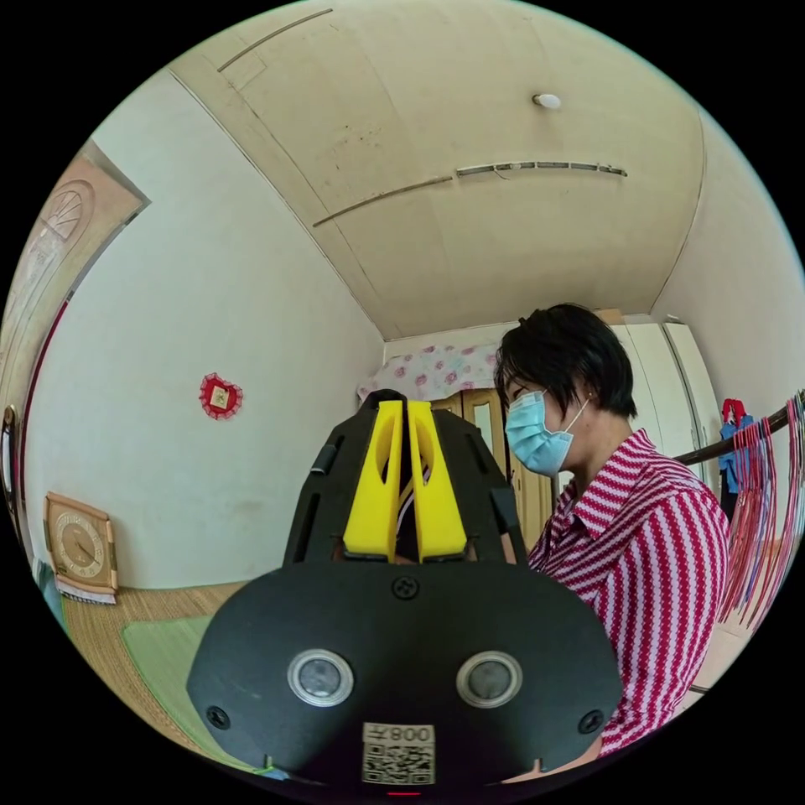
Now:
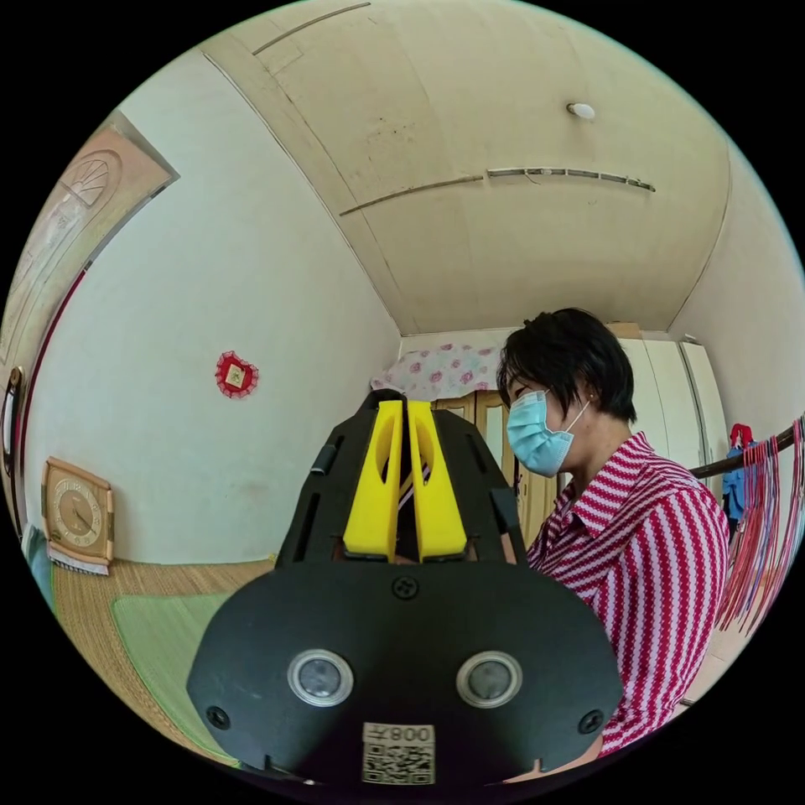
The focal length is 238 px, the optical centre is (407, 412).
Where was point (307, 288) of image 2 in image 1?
[285, 302]
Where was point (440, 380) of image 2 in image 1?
[425, 382]
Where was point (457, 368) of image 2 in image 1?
[441, 369]
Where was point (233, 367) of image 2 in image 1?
[217, 389]
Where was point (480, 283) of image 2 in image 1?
[458, 282]
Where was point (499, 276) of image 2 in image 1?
[475, 274]
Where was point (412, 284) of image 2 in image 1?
[390, 290]
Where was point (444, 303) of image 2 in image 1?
[423, 305]
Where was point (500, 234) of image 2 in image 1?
[473, 233]
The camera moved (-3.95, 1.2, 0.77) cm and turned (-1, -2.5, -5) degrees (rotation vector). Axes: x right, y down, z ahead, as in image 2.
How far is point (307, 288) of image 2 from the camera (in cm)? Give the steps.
Same point in image 1: (285, 302)
Lens distortion: too large to triangulate
Depth by eye: about 316.0 cm
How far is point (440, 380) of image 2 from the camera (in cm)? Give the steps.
Same point in image 1: (425, 382)
Lens distortion: small
Corrected for the turn = (425, 382) rotated by (1, 2.5, 5) degrees = (438, 380)
Shift in x = 438 - 440 = -2 px, too small to triangulate
Depth by eye: about 489.8 cm
